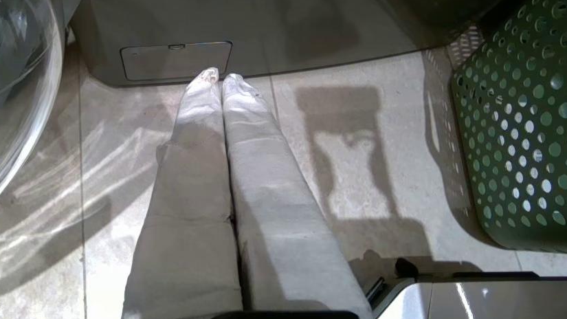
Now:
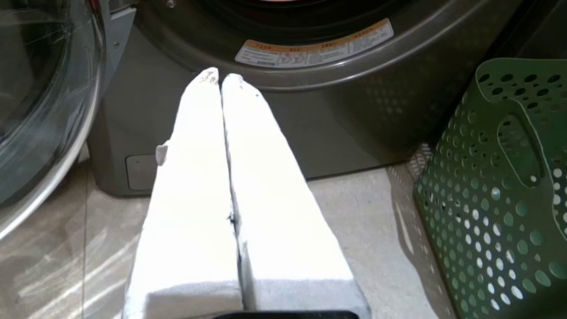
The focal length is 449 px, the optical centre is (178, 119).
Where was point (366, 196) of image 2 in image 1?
[395, 86]
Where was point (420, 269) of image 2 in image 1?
[443, 169]
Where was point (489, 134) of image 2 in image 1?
out of view
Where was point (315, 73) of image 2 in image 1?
out of view
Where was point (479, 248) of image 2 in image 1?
[522, 162]
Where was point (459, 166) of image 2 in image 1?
[520, 67]
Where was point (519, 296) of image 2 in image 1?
[561, 222]
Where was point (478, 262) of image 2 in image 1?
[518, 176]
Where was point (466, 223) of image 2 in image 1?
[512, 132]
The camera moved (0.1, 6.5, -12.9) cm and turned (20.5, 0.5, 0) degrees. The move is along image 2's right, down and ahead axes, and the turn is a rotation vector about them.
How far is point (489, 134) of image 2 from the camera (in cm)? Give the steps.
Match in image 1: out of view, so can't triangulate
Depth ≈ 62.4 cm
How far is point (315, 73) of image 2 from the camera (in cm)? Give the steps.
Match in image 1: out of view, so can't triangulate
Depth ≈ 68.2 cm
